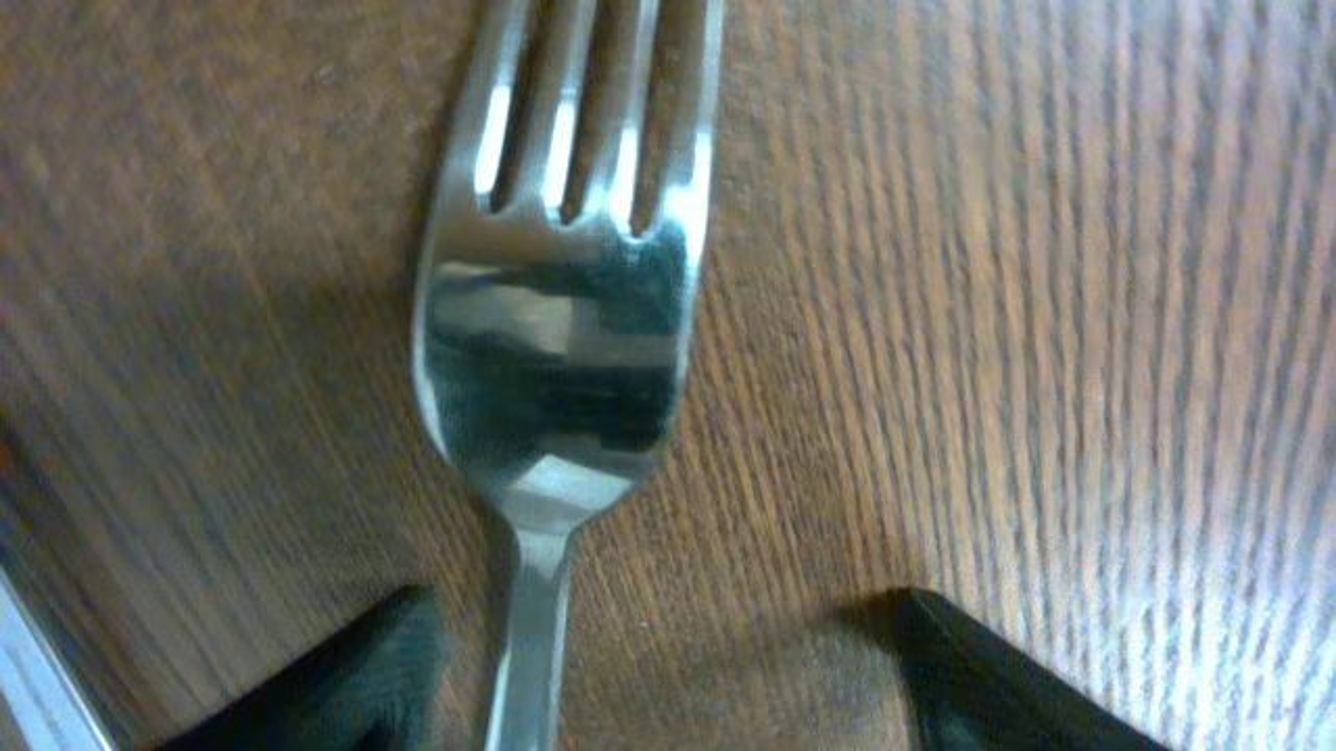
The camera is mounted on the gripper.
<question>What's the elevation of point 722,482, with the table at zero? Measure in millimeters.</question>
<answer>0 millimeters</answer>
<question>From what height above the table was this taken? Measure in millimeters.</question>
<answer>79 millimeters</answer>
